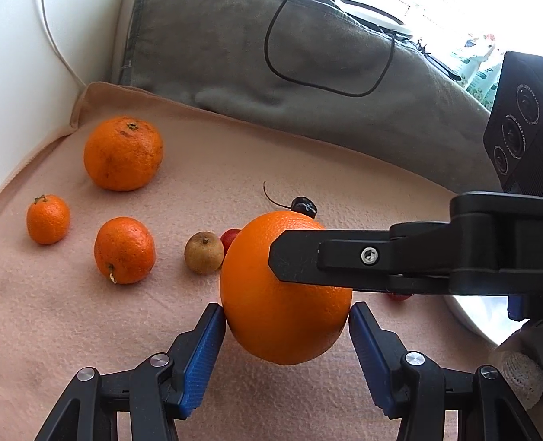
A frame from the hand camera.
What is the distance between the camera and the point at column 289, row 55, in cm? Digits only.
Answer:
27.6
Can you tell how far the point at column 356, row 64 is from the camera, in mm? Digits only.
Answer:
283
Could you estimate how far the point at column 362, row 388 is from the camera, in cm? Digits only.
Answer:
13.6
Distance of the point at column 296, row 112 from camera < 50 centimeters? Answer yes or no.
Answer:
yes
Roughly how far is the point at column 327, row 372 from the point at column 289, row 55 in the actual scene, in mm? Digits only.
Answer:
321
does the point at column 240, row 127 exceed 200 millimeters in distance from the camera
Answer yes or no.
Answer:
yes
